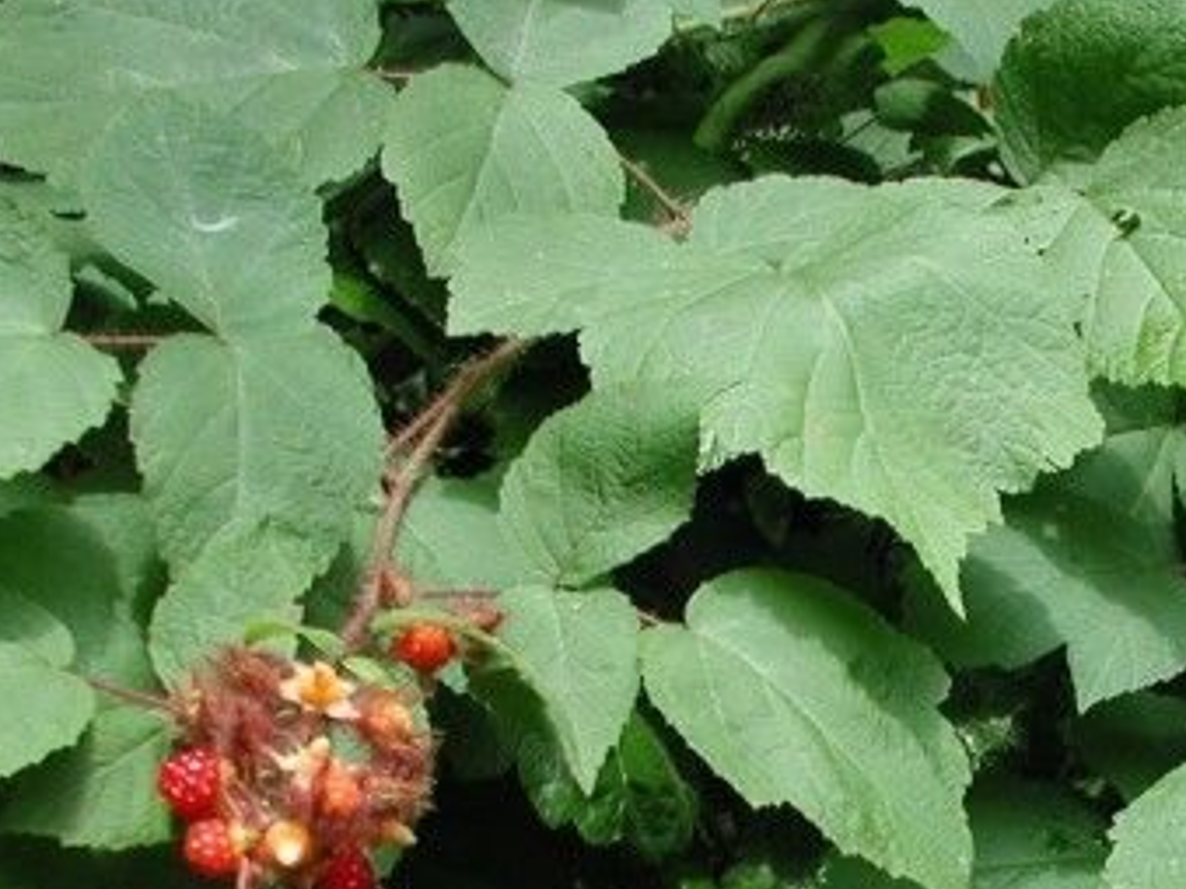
lens-to-green leaf @ x=862, y=348 distance (inches) ... 22.5
real distance the small green leaflet @ x=169, y=40 to the green leaf @ x=862, y=348 (inches) ... 6.0
lens-to-thorny stem @ x=414, y=474 distance (inches) ... 22.9
the spot at x=467, y=806 ↔ the thorny stem @ x=414, y=474 distance (inches) ... 2.8
real distance the spot at x=481, y=141 to the spot at x=848, y=659 (inches) ... 4.8
depth of the small green leaflet @ x=169, y=40 (inches) ... 24.9
lens-to-spot at x=467, y=806 distance (inches) ... 24.8
camera depth of the spot at x=481, y=141 (inches) ... 24.6
